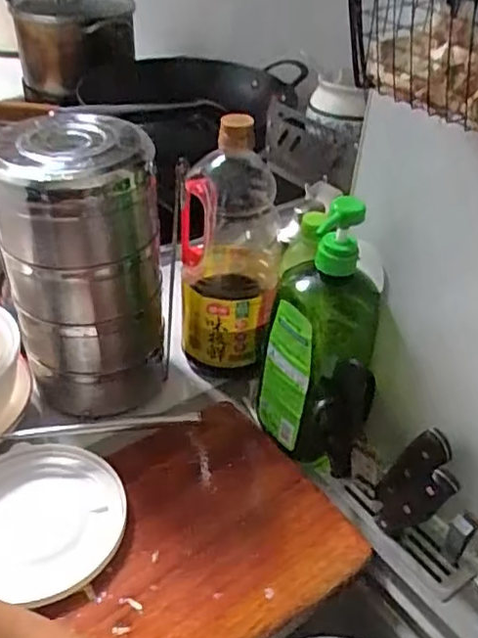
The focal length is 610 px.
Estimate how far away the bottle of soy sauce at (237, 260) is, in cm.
66.9
